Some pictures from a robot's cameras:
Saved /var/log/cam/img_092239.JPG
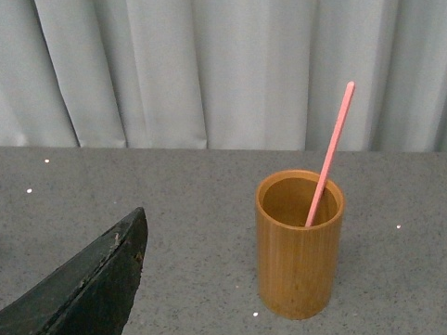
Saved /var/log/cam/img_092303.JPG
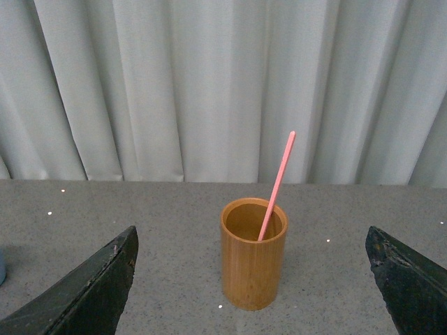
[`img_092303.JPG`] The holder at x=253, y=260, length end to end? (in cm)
14.9
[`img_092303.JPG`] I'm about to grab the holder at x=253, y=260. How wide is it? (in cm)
7.4
